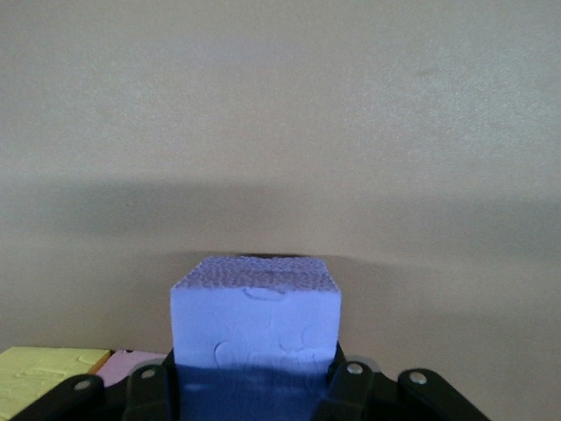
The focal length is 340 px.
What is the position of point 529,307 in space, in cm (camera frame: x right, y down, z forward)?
(13.5, 5.2, 18.4)

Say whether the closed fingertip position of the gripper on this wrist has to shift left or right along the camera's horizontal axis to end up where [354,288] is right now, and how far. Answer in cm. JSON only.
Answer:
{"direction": "right", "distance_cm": 5.1}

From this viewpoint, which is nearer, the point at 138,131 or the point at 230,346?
the point at 230,346

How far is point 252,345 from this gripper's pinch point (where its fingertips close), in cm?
5.3

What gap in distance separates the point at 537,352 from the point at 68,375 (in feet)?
0.85

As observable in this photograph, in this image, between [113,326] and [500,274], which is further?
[113,326]

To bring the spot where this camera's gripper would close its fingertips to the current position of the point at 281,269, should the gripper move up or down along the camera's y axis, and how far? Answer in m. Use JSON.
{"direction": "up", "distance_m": 0.035}

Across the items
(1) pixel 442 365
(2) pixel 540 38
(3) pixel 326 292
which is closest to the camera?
(3) pixel 326 292

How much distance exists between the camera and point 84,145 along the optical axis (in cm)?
18.7

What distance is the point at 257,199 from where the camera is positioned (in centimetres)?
18.5

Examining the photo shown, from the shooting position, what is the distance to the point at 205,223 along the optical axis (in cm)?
18.9

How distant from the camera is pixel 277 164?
18.1 centimetres

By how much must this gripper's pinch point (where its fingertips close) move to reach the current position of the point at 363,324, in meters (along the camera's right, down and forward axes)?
(0.057, 0.005, 0.029)

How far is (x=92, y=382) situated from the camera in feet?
0.35

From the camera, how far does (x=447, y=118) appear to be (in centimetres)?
17.2

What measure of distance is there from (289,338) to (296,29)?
146 mm

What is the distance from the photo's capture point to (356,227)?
0.18 meters

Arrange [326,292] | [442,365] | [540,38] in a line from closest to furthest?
1. [326,292]
2. [540,38]
3. [442,365]

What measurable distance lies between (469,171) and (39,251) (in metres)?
0.25

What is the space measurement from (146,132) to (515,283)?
21.7 centimetres

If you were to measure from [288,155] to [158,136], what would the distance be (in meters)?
0.07

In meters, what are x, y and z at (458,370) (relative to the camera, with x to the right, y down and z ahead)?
(0.101, 0.091, 0.193)

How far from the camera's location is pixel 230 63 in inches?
6.87

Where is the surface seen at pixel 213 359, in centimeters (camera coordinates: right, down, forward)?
(-2.3, 5.0, 11.4)

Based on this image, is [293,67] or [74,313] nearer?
[293,67]

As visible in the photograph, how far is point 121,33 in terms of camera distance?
0.18 meters

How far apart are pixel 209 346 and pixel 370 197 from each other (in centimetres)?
11.1
